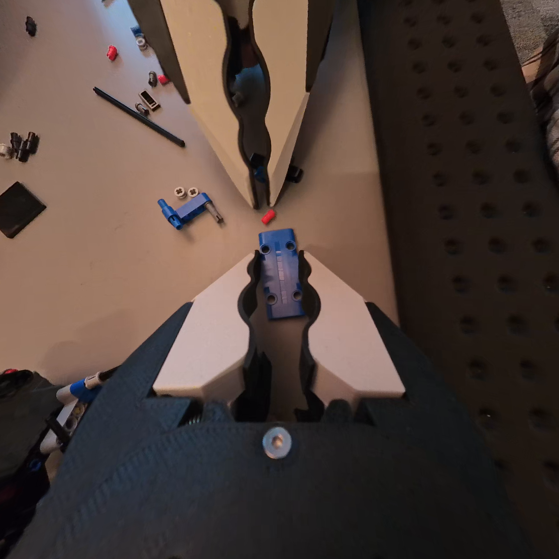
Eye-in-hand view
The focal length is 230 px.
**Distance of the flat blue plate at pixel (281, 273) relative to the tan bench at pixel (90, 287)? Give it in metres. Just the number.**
0.126

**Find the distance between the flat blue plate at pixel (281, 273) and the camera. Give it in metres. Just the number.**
0.145

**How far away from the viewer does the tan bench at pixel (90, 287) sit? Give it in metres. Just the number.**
0.155

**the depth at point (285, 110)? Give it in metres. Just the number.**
0.122

